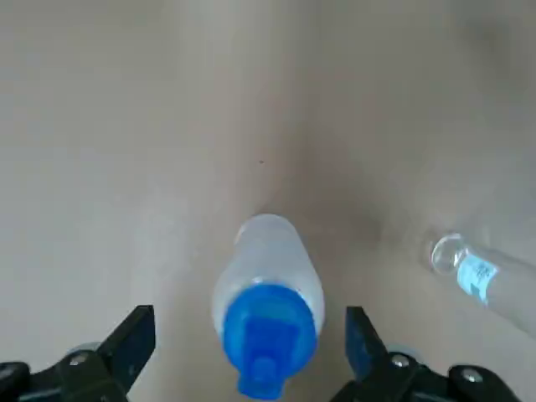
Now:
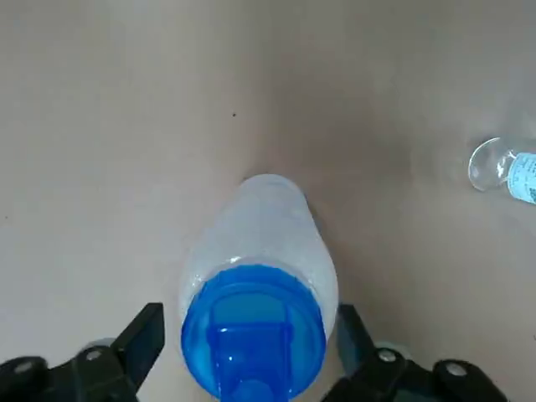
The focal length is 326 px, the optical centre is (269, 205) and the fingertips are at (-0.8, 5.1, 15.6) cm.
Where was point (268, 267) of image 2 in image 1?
[282, 287]
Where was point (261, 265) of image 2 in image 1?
[278, 285]
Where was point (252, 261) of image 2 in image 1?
[272, 282]
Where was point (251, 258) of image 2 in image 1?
[271, 279]
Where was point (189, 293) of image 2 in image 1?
[228, 297]
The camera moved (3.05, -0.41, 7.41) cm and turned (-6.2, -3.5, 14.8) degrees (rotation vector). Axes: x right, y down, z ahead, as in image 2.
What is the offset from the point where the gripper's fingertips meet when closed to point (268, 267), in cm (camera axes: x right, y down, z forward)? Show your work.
Match in image 1: (282, 287)
Lens distortion: small
Without the rotation = (282, 287) rotated by (6.2, 3.5, -14.8) degrees = (317, 243)
Shift in x = 317 - 268 = 49 px
Pixels from centre = 317 - 269 = 48 px
Depth = (focal length * move right - pixels from centre * move ahead) / shift = (326 * 3.05 - 48 * 7.41) / 49 = (994.3 - 355.68) / 49 = 638.62 / 49 = 13.0 cm
Right of the camera = (x - centre x) * depth / focal length = (268 - 269) * 13.0 / 326 = 0.0 cm
Down from the camera = (y - centre y) * depth / focal length = (267 - 205) * 13.0 / 326 = 2.5 cm
From the fingertips = (right, down, depth) - fingertips = (0.0, 2.5, 13.0) - (-0.8, 5.1, 15.6) = (0.8, -2.6, -2.6) cm
Between the fingers? no
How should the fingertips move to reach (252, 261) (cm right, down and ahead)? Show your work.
Match in image 1: (272, 282)
Lens distortion: small
Without the rotation = (272, 282) rotated by (6.2, 3.5, -14.8) degrees = (306, 240)
Shift in x = 306 - 252 = 54 px
Pixels from centre = 306 - 269 = 37 px
Depth = (focal length * move right - pixels from centre * move ahead) / shift = (326 * 3.05 - 37 * 7.41) / 54 = (994.3 - 274.17) / 54 = 720.13 / 54 = 13.3 cm
Right of the camera = (x - centre x) * depth / focal length = (252 - 269) * 13.3 / 326 = -0.7 cm
Down from the camera = (y - centre y) * depth / focal length = (261 - 205) * 13.3 / 326 = 2.3 cm
From the fingertips = (right, down, depth) - fingertips = (-0.7, 2.3, 13.3) - (-0.8, 5.1, 15.6) = (0.1, -2.8, -2.3) cm
Between the fingers? no
